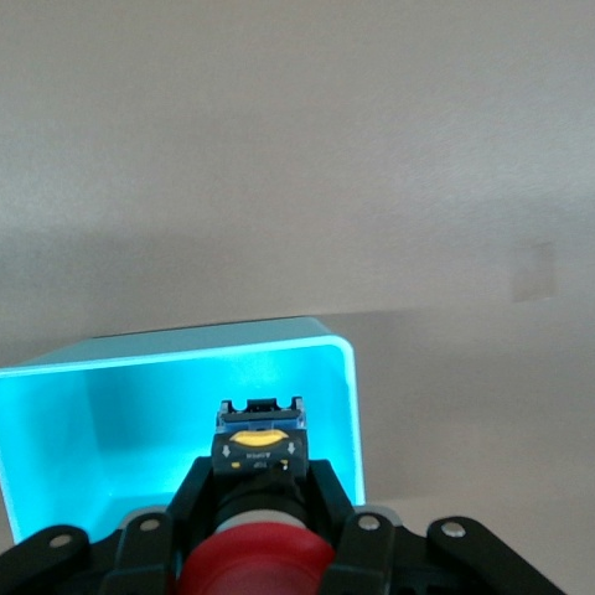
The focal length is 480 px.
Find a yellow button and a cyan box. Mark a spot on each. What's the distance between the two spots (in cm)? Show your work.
Yellow button: at (268, 436), depth ~ 14.3 cm
Cyan box: at (99, 424), depth ~ 25.9 cm
Gap in the image plane ~ 10.1 cm
Depth gap = 25.9 - 14.3 = 11.6 cm
Straight-line distance = sqrt(gap in the image plane**2 + depth gap**2) = sqrt(10.1**2 + 11.6**2) = 15.4 cm
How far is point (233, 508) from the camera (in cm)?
12.1
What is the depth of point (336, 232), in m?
0.24
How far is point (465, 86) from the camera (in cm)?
23.4
